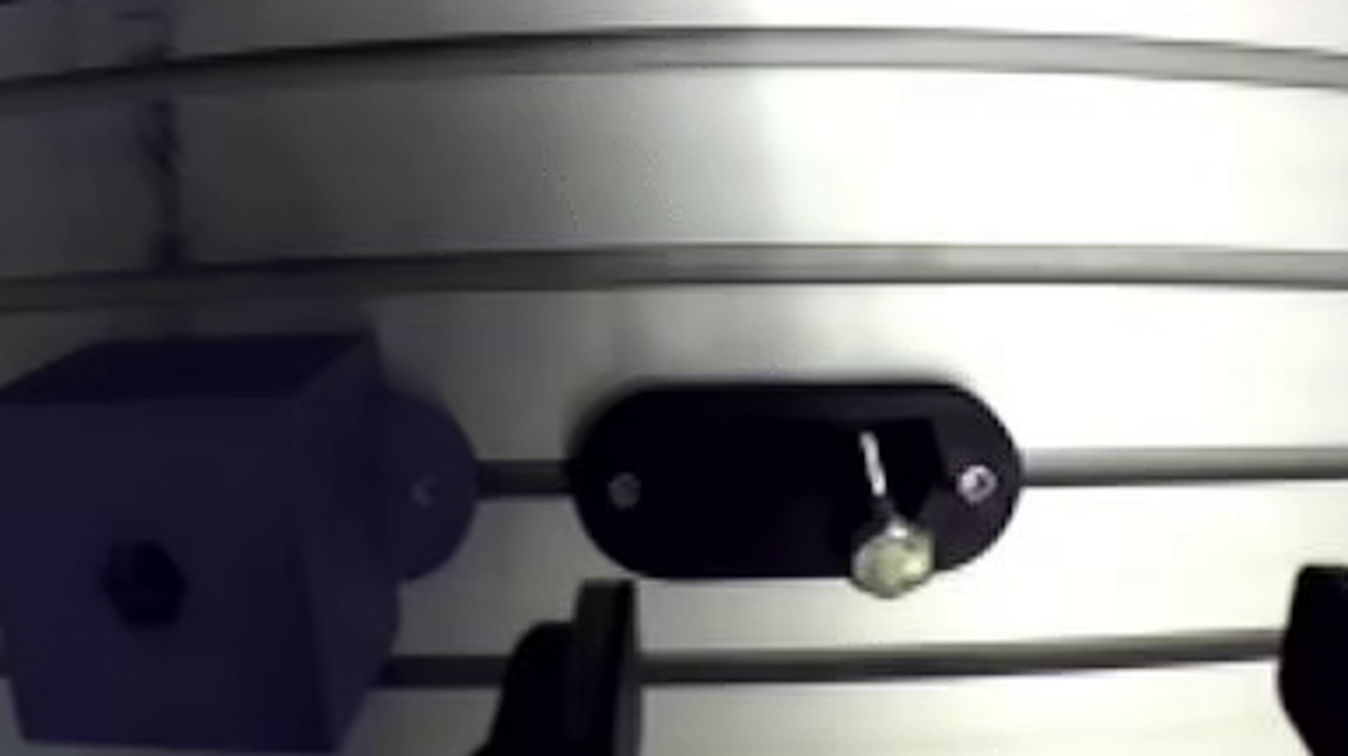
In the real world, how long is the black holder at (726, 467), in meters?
About 0.103 m.
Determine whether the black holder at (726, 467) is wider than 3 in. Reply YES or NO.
NO
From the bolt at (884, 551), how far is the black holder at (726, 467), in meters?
About 0.051 m.
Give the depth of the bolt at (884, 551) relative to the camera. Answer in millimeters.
268 mm, roughly.
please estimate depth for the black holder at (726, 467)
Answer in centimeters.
Its depth is about 30.5 cm.
